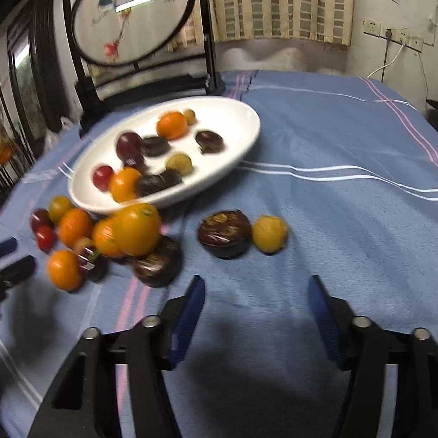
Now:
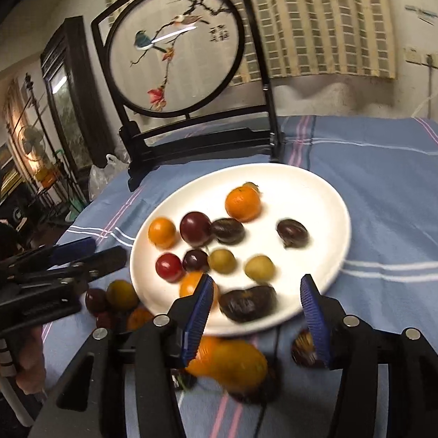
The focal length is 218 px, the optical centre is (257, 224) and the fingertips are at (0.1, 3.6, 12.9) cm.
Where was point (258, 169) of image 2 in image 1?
[190, 103]
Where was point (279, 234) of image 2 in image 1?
[197, 142]
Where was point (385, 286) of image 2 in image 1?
[295, 182]
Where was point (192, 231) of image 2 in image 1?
[124, 147]
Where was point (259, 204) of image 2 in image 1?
[185, 125]
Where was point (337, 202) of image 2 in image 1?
[253, 118]
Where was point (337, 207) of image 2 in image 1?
[253, 121]
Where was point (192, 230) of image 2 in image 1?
[124, 146]
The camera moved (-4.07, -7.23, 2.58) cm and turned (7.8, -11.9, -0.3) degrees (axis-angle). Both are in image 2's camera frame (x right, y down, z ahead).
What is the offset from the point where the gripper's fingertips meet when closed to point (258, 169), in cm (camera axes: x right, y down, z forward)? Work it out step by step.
Match in image 1: (190, 103)
Lens distortion: too large to triangulate
Estimated depth ≈ 31.6 cm
Right of the camera = (x - centre x) · depth / focal length = (258 - 257) · 31.6 / 218 = 0.1 cm
Down from the camera = (y - centre y) · depth / focal length = (169 - 224) · 31.6 / 218 = -8.0 cm
From the fingertips = (right, down, depth) - fingertips = (0.1, -8.0, 31.6) - (0.1, 3.6, 12.9) = (0.0, -11.6, 18.7) cm
Between the fingers? no
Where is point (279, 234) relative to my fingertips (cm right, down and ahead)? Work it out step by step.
Match in image 1: (197, 142)
Lens distortion: too large to triangulate
Estimated depth ≈ 22.3 cm
Right of the camera = (x - centre x) · depth / focal length = (279 - 257) · 22.3 / 218 = 2.3 cm
Down from the camera = (y - centre y) · depth / focal length = (234 - 224) · 22.3 / 218 = 1.0 cm
From the fingertips = (right, down, depth) - fingertips = (2.3, 1.0, 22.3) - (0.1, 3.6, 12.9) = (2.2, -2.6, 9.4) cm
Between the fingers? no
